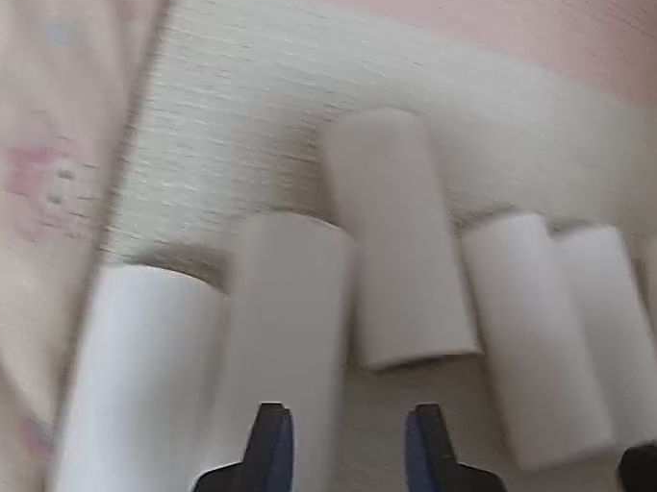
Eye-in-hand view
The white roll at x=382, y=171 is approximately 3.6 centimeters in width.
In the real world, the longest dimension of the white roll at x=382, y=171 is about 9.9 centimeters.
